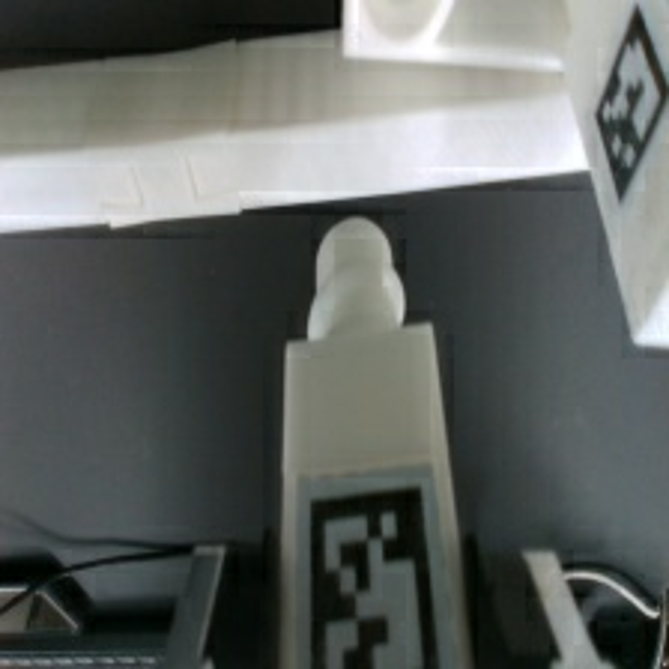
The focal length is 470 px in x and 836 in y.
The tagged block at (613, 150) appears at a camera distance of 5.0 inches.
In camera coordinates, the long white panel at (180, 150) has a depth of 6.6 inches.
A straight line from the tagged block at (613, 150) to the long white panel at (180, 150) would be 5.4 inches long.
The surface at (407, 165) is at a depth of 6.8 inches.
